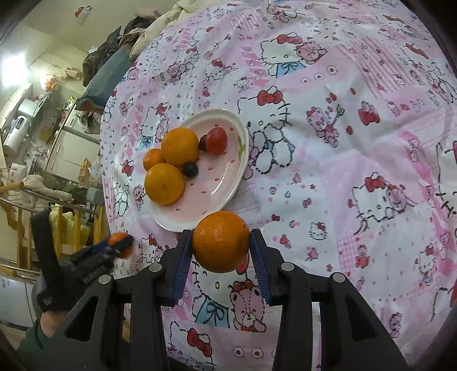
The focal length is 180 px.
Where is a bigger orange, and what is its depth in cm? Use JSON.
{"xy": [220, 241], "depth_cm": 10.2}
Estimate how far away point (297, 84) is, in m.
0.192
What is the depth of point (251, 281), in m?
0.164
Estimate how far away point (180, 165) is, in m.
0.263
